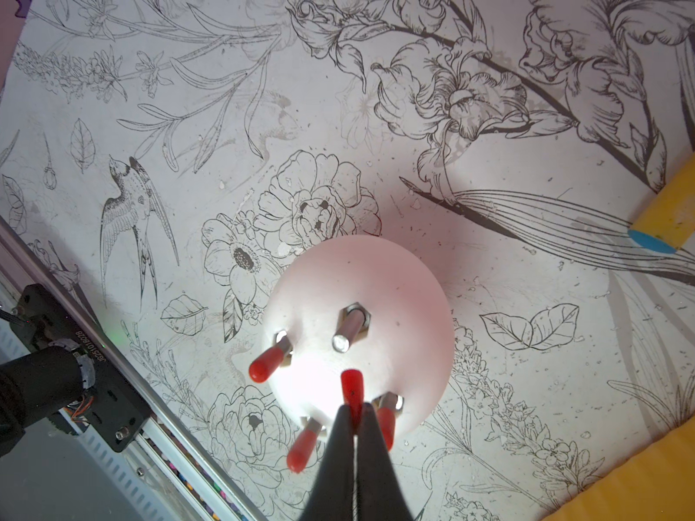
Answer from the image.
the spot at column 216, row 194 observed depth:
27 cm
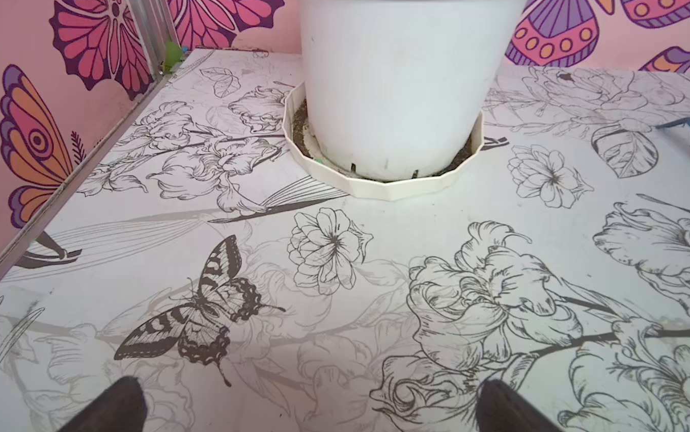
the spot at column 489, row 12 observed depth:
17 cm
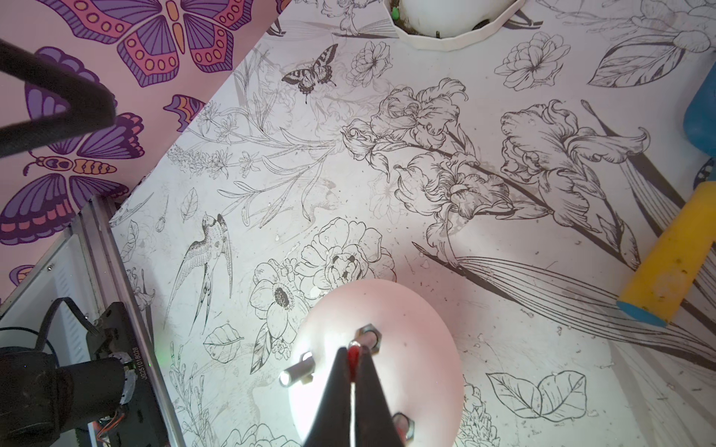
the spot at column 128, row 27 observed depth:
35 cm
